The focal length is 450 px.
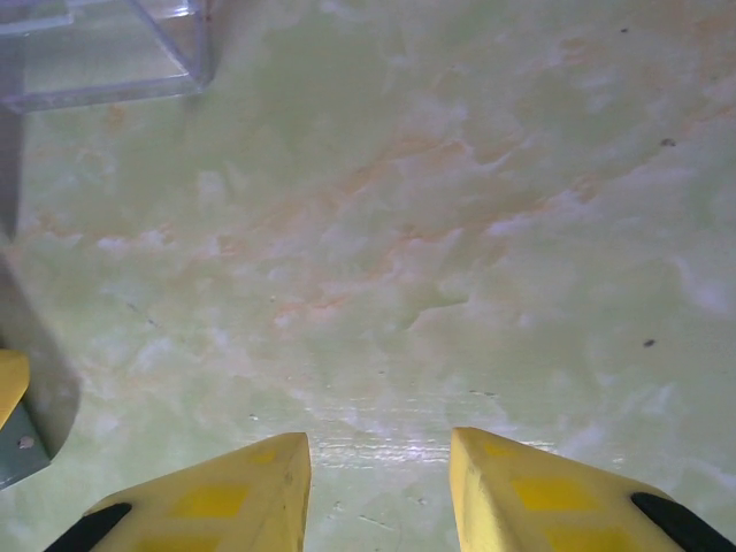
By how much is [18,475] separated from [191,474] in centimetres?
21.3

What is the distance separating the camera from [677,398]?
0.164 m

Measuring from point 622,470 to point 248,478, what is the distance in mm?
159

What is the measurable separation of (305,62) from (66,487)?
0.241 m

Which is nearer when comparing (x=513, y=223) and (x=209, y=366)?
(x=513, y=223)

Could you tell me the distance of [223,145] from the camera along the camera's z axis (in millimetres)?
191

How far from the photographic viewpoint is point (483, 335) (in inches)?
6.94

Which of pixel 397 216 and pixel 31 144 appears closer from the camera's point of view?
pixel 397 216

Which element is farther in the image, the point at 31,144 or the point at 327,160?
the point at 31,144

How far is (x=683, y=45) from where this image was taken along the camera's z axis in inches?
5.96

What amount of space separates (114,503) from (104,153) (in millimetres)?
186

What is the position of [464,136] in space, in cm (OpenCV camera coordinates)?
(3.5, -5.3, 17.0)

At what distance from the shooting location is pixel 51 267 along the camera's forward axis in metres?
0.217

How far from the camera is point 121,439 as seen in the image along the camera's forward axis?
21.9cm

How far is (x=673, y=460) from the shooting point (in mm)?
166

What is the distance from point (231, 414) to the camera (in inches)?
8.04

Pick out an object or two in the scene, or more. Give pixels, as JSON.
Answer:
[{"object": "clear box", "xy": [104, 52]}]

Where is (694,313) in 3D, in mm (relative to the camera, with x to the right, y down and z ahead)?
(116, 13, 160)
